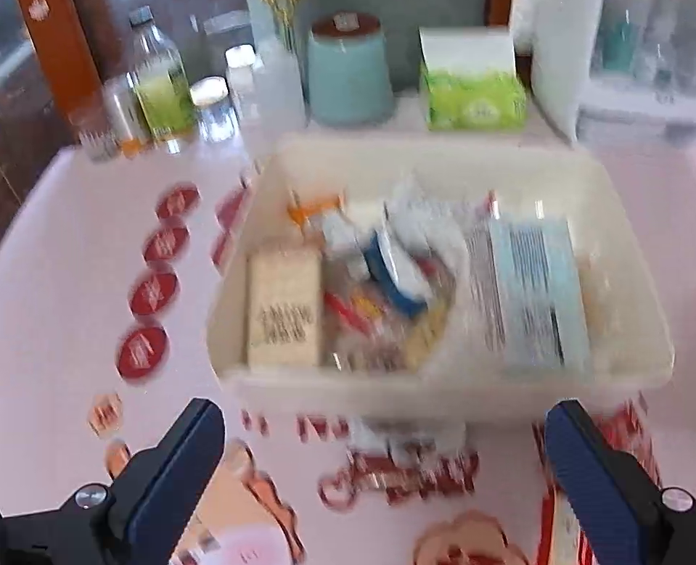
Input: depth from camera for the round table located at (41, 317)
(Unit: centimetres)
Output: 41.0 cm
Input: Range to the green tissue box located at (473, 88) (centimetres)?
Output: 50.0 cm
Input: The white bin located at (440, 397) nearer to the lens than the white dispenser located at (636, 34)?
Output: Yes
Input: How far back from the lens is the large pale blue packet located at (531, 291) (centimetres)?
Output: 29.8 cm
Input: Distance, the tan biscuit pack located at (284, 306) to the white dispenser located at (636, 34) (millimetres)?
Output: 494 mm
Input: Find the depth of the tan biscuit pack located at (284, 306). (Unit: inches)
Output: 13.2 in
